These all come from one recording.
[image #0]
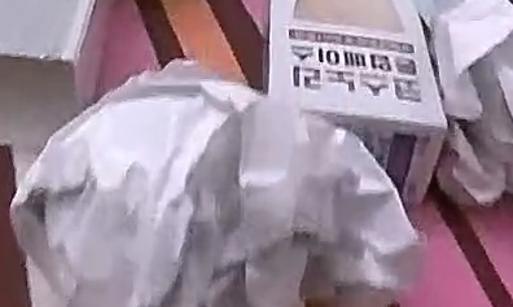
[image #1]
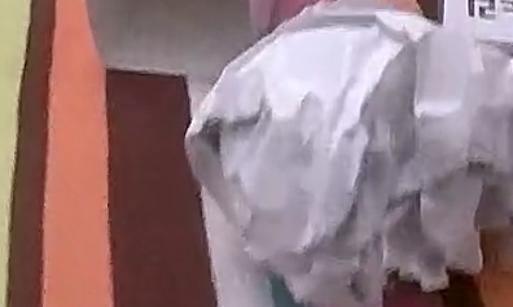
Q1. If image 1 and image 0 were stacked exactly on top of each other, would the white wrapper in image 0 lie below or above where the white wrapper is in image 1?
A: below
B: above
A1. A

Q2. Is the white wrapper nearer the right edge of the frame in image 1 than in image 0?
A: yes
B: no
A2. A

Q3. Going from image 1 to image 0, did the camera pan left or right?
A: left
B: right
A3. B

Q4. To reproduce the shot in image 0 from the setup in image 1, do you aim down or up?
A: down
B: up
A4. B

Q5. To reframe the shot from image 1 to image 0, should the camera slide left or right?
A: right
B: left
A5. A

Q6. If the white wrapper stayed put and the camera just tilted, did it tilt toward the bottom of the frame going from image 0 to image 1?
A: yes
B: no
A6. A

